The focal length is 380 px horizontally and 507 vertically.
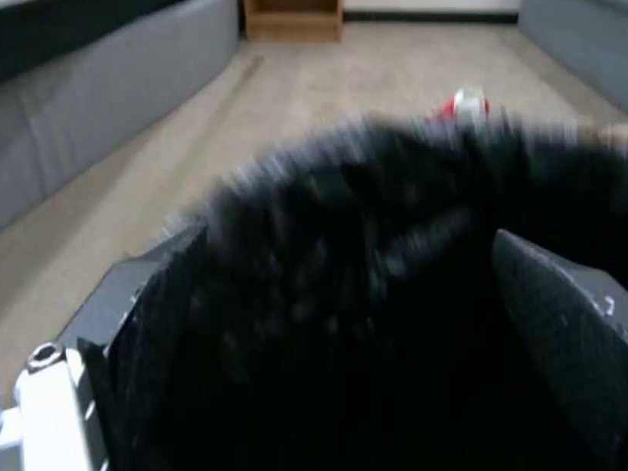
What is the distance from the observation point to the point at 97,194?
2.427ft

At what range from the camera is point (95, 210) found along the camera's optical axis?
700 millimetres

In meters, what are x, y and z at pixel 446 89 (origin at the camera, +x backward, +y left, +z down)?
(-1.132, -0.403, -0.332)

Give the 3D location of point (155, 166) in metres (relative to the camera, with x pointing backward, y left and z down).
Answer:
(-0.819, 0.343, -0.112)

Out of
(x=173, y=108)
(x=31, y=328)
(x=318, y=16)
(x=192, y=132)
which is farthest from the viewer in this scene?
(x=318, y=16)

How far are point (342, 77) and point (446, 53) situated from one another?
47.1 centimetres

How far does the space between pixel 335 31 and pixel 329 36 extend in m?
0.03

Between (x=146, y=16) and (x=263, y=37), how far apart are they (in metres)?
0.72

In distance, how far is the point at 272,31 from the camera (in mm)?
1585

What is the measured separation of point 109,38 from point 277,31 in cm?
87.9

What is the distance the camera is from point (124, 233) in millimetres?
645

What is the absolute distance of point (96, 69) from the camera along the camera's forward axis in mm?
794

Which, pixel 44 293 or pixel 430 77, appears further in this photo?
pixel 430 77

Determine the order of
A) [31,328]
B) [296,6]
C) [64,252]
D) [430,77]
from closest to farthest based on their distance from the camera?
[31,328] < [64,252] < [430,77] < [296,6]

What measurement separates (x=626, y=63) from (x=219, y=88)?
1.13m

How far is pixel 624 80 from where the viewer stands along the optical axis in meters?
0.97

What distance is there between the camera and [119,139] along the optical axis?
2.890 feet

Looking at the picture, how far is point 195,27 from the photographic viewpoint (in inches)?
43.36

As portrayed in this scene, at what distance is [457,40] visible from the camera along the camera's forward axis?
5.085ft

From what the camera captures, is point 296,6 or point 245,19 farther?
point 296,6

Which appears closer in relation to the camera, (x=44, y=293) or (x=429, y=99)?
(x=44, y=293)

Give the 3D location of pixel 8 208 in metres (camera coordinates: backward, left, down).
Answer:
(-0.657, 0.531, -0.035)

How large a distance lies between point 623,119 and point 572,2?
444mm
